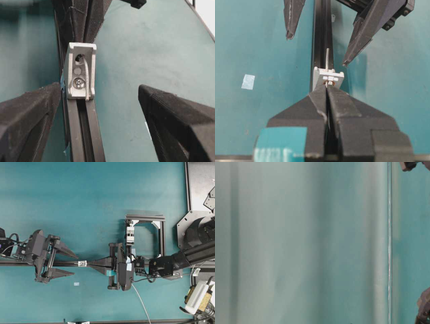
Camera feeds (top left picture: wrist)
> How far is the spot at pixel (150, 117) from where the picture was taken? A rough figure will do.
approximately 0.15 metres
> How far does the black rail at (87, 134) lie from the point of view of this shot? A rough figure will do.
approximately 0.16 metres
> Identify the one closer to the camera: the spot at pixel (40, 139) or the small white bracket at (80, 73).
the spot at pixel (40, 139)
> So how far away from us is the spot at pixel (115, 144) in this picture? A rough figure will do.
approximately 0.20 metres
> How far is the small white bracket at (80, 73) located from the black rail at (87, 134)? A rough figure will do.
approximately 0.04 metres
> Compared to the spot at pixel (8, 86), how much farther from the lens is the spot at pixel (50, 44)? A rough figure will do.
approximately 0.05 metres
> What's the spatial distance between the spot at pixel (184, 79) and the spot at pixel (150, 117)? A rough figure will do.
approximately 0.15 metres
